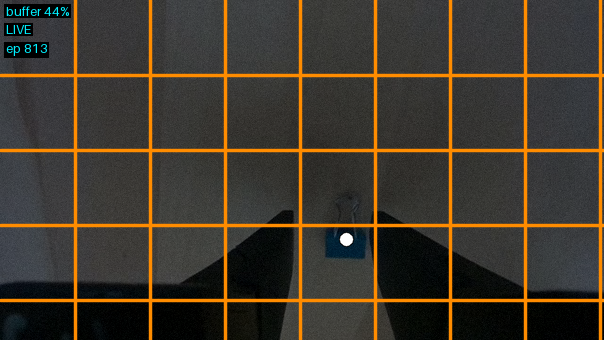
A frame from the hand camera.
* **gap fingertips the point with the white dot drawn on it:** 1.7 centimeters.
